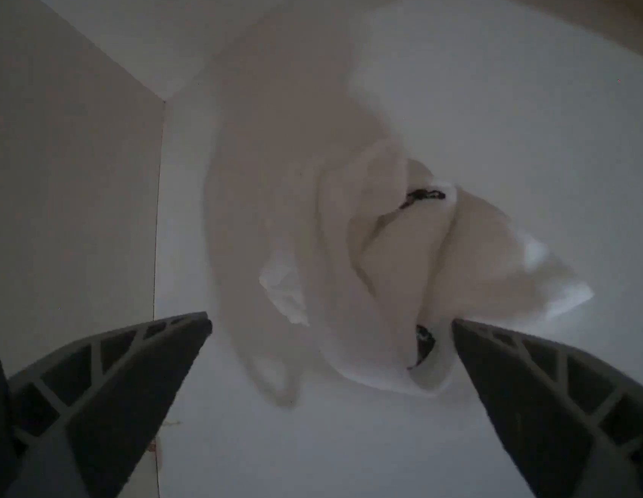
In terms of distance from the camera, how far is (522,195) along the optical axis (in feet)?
0.504

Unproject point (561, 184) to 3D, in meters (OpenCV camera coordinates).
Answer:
(0.101, -0.026, 0.145)

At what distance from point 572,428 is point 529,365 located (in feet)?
0.055

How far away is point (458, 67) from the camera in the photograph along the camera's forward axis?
7.95 inches

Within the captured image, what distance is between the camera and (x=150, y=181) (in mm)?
349

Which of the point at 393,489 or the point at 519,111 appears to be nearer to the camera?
the point at 393,489

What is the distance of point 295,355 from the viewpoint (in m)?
0.188

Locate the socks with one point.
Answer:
(397,273)

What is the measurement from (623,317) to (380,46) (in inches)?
8.93

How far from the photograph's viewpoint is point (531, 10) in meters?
0.186

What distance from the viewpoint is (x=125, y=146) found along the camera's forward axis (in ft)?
1.108

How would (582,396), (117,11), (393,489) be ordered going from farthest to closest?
(117,11) > (393,489) > (582,396)

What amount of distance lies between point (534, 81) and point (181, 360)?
199 mm

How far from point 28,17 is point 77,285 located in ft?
0.880

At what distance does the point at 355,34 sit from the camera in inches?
10.77

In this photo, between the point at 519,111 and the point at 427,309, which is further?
the point at 519,111

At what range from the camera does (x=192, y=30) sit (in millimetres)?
376

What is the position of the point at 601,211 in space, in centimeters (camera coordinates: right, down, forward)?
(11.0, -1.3, 13.2)
